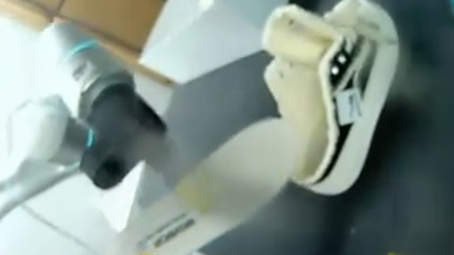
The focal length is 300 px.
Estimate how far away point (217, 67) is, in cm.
67.1
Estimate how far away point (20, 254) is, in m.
1.130
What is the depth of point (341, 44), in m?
0.288
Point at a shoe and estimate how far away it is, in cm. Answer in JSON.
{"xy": [330, 74], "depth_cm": 28.3}
